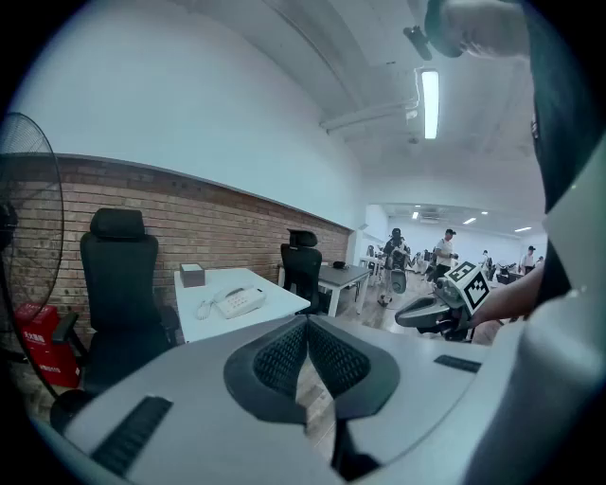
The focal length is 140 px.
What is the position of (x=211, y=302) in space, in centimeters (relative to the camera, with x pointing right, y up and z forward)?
(-42.9, -27.3, 56.0)

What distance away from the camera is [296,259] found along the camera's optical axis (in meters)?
1.34

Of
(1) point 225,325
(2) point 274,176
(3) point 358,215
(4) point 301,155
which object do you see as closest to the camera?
(1) point 225,325

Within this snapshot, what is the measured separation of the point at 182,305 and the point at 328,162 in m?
2.38

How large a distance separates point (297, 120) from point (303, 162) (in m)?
0.56

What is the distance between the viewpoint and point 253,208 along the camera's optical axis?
135.5 cm

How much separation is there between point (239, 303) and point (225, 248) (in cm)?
77.7

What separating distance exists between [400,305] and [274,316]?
2991 millimetres

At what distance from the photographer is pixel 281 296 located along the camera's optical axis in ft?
2.68

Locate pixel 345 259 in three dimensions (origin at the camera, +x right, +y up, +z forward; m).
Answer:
(0.962, -0.384, 3.369)

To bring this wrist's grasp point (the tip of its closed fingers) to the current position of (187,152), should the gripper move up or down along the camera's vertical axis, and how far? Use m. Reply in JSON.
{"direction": "up", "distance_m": 0.684}

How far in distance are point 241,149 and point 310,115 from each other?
130.4 cm

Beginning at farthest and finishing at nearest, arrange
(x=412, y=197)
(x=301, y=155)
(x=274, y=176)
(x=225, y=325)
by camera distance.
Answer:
(x=412, y=197) → (x=301, y=155) → (x=274, y=176) → (x=225, y=325)

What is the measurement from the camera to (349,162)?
2.68m

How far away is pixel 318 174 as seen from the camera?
1.91 metres

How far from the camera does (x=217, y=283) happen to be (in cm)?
82.1

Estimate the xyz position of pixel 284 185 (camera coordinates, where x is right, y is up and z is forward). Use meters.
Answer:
(-0.222, 0.623, 1.461)

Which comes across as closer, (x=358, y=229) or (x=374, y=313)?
(x=374, y=313)

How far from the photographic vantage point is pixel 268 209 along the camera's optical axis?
1.50 m

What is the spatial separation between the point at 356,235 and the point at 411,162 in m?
2.08

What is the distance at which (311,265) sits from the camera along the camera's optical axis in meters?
1.25

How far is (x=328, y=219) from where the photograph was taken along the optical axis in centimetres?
222.9

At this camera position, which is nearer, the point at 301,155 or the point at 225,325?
the point at 225,325

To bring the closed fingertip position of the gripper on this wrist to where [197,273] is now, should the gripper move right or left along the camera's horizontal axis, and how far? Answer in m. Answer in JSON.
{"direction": "left", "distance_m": 0.638}

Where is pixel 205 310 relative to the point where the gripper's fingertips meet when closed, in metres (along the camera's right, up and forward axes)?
(-0.431, -0.232, 0.395)

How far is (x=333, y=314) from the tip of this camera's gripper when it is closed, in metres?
1.32

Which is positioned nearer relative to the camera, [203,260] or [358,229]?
[203,260]
